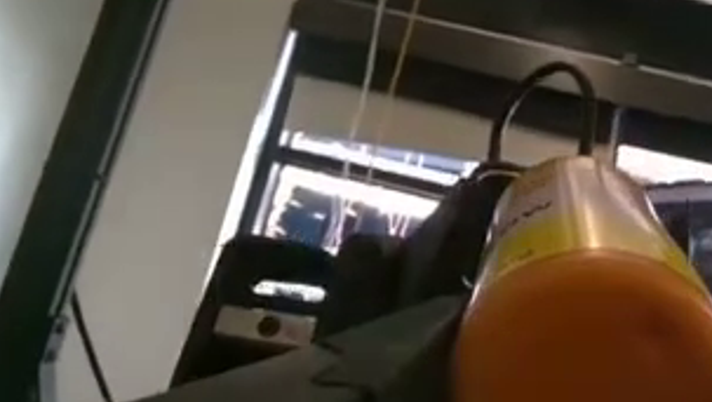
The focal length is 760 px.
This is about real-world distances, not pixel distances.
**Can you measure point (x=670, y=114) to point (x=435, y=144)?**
1.070 metres or so.

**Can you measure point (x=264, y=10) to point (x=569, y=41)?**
1.359 metres or so.

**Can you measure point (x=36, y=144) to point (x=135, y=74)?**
2.999 metres or so.

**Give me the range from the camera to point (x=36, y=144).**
It's 3.364 metres away.

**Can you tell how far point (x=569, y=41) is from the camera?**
3.260 metres.

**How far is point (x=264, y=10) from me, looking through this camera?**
3.503 metres.

